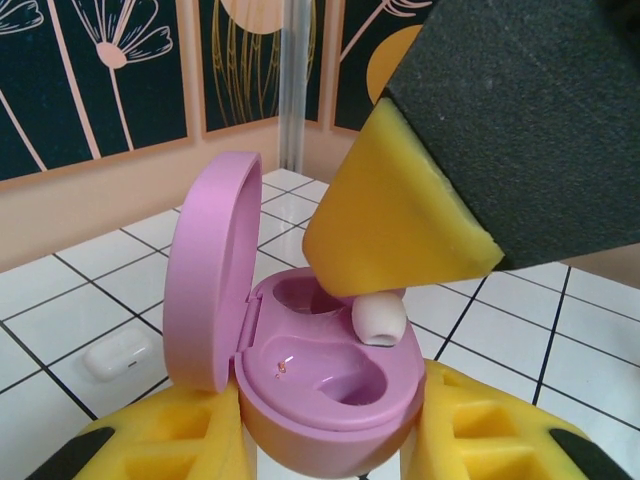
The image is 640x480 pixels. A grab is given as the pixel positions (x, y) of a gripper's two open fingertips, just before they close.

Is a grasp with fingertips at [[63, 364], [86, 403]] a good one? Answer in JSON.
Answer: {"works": false, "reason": "misses"}

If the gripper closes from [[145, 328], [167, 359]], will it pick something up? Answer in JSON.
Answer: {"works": false, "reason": "slips"}

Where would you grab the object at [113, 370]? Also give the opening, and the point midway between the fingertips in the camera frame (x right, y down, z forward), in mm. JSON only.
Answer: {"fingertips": [[72, 366], [162, 345]], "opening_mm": 83, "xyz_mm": [-200, 114, 395]}

